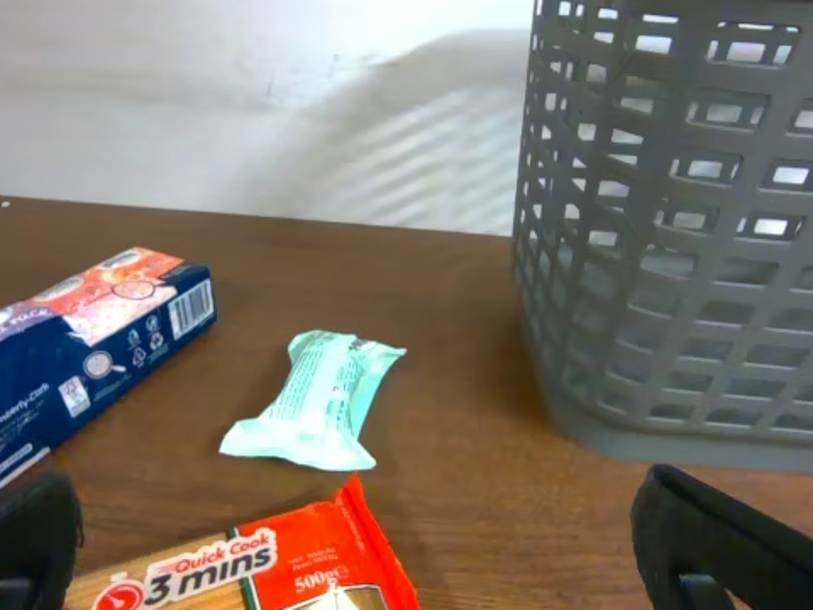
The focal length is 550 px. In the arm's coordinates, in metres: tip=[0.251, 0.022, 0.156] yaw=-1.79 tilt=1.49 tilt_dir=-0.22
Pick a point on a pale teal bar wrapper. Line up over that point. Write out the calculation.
Pale teal bar wrapper: pixel (305, 431)
Where the gripper would land: below the picture
Offset right in the picture ≈ -0.026 m
Offset up in the picture ≈ 0.158 m
Picture right, in the arm's axes = (cos(yaw), sin(yaw)) = (cos(-1.79), sin(-1.79)) = (-0.217, -0.976)
Picture up, in the arm's axes = (-sin(yaw), cos(yaw)) = (0.976, -0.217)
Move = offset right × picture right + offset up × picture up = -0.026 × (-0.217, -0.976) + 0.158 × (0.976, -0.217) = (0.160, -0.009) m
Goal = tip + move = (0.251, 0.022) + (0.160, -0.009) = (0.411, 0.013) m
Distance to move = √(0.160² + (-0.009)²) = 0.160 m
Lined up to begin with (within 0.02 m)? 0.160 ≥ 0.02, so no
